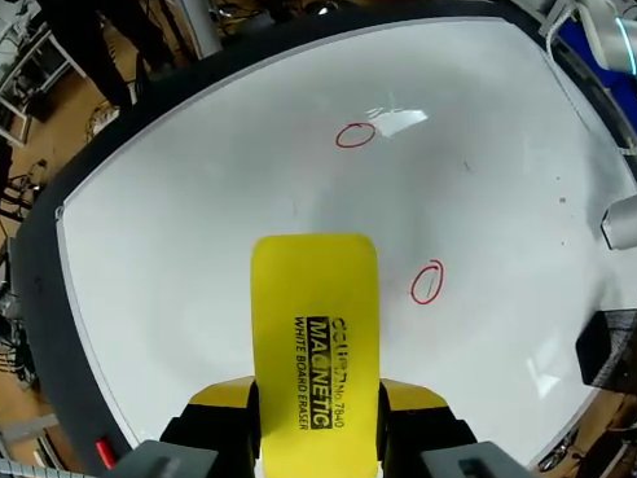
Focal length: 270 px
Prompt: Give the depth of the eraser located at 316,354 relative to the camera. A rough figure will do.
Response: 85 millimeters.

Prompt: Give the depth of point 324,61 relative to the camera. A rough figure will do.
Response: 277 millimeters.

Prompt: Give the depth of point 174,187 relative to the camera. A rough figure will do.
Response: 243 millimeters.

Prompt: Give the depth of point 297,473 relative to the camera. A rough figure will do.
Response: 74 millimeters.

